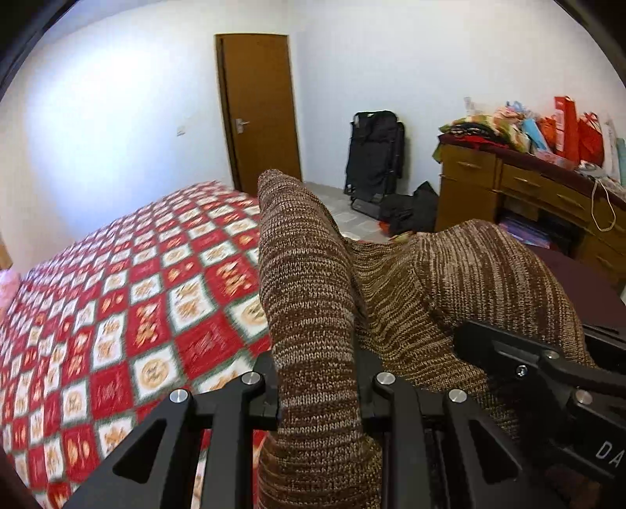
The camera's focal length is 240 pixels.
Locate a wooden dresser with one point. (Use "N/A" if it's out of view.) [508, 188]
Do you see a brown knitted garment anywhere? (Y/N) Y.
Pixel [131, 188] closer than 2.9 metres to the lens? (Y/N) Y.
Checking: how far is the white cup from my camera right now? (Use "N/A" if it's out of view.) N/A
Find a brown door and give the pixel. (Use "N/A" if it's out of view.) [260, 109]
